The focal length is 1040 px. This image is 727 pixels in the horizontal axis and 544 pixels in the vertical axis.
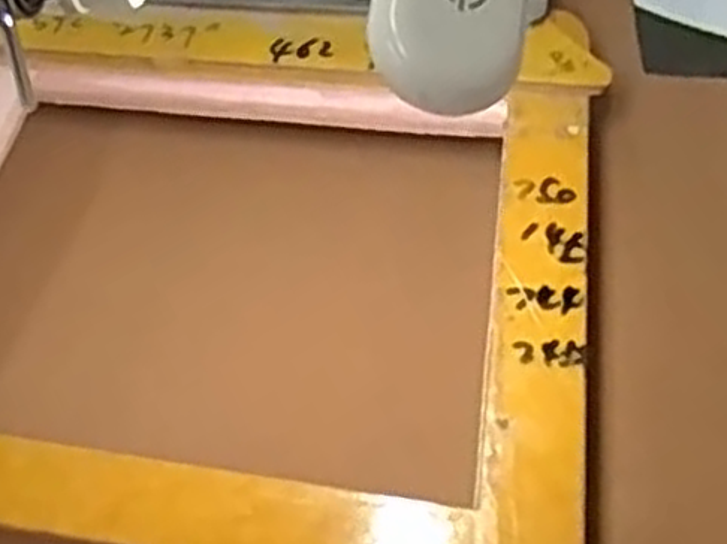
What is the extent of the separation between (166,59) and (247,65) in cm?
3.0

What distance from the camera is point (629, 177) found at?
369mm

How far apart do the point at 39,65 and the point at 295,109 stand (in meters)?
0.101

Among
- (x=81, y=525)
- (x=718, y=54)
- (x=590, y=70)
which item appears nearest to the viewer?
(x=81, y=525)

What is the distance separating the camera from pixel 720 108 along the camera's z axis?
394mm

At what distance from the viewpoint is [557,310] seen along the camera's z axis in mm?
302

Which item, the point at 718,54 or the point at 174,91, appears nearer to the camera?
the point at 174,91

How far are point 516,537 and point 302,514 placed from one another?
2.04 inches

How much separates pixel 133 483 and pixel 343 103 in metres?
0.152

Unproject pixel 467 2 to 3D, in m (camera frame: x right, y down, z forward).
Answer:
(0.018, -0.048, 0.189)

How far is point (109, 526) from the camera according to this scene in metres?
0.264

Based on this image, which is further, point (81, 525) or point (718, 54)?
point (718, 54)

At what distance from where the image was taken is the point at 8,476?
269 millimetres

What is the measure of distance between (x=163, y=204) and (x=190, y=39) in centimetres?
6.2

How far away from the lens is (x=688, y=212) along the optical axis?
363mm

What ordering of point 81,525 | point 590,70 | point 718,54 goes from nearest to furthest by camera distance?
1. point 81,525
2. point 590,70
3. point 718,54

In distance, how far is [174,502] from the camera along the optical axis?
267 millimetres

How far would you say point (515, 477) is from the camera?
0.886ft

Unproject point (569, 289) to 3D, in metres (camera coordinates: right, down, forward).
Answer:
(0.057, 0.005, 0.307)

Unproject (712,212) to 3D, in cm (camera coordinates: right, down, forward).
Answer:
(11.4, -2.0, 36.4)

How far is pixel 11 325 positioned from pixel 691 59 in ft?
0.885

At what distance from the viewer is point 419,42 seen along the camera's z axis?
0.616 feet

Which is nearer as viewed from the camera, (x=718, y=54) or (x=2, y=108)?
(x=2, y=108)
